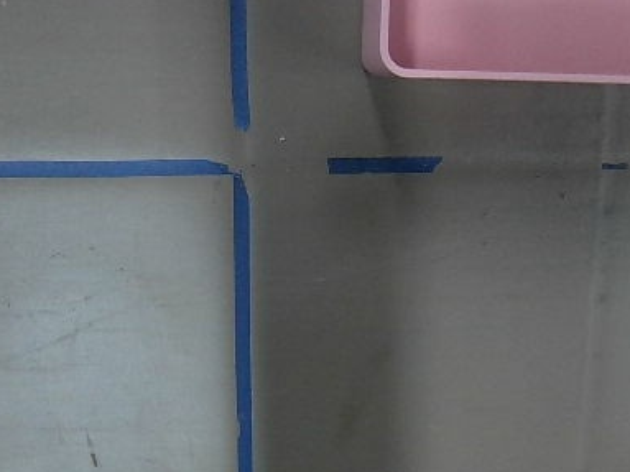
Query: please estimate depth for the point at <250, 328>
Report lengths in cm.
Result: 50.1 centimeters.
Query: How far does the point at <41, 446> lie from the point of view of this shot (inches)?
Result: 19.4 inches.
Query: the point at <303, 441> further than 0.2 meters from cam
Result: Yes.
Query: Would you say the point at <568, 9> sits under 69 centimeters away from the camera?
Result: Yes.
